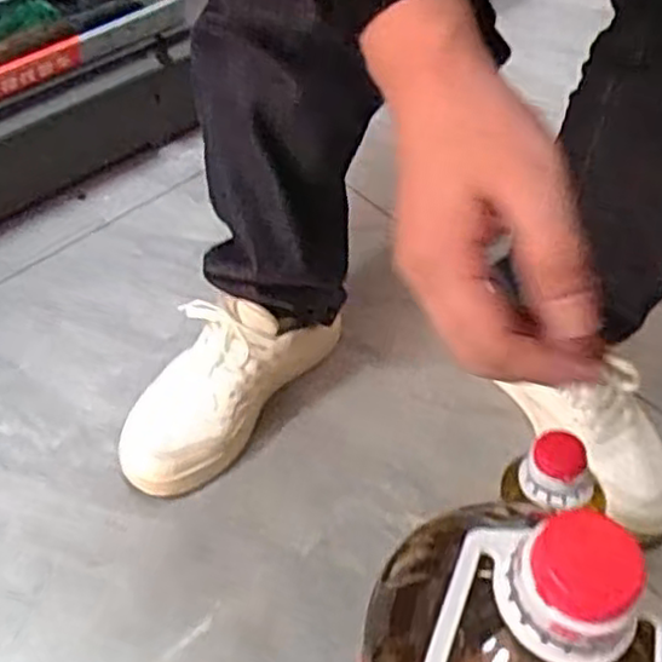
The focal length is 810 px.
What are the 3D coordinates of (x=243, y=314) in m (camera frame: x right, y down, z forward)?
(-0.075, -0.016, 0.684)

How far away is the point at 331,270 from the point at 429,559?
0.871ft

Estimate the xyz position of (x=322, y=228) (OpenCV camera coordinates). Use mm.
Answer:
(-8, -82, 629)

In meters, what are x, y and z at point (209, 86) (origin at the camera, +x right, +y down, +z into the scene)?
(-0.087, -0.174, 0.555)

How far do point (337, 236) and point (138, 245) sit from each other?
0.992ft

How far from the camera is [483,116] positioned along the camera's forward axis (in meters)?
0.299

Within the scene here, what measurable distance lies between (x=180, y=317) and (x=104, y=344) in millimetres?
79

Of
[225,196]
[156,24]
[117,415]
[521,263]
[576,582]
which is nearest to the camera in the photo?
[521,263]

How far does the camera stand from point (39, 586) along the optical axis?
0.651 meters

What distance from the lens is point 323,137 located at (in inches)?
22.50

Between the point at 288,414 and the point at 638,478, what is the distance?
0.298m

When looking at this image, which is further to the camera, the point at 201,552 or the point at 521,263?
the point at 201,552

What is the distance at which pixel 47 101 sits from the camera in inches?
30.63

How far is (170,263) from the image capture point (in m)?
0.855

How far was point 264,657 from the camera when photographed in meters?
0.635

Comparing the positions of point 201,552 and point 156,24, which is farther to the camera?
point 156,24

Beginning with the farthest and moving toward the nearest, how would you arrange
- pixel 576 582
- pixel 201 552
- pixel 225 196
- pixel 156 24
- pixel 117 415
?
1. pixel 156 24
2. pixel 117 415
3. pixel 201 552
4. pixel 225 196
5. pixel 576 582

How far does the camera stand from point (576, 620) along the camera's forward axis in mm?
338

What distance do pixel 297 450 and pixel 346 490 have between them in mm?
57

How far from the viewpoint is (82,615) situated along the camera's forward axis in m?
0.642

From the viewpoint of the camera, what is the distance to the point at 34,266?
0.835m

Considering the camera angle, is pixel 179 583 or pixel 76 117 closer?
pixel 179 583

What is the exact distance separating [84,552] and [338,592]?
20.9cm
